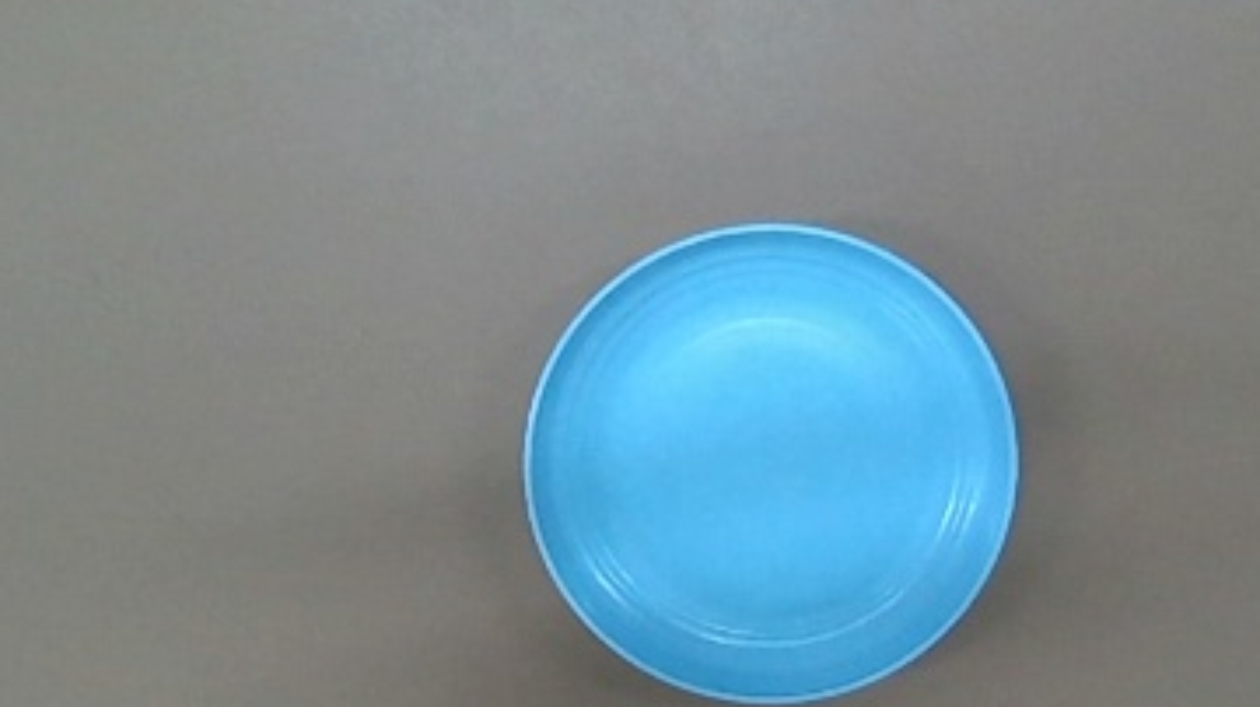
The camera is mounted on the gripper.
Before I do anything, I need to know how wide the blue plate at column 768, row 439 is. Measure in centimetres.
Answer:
~19.6 centimetres
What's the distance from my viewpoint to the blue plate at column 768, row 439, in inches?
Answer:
~21.9 inches
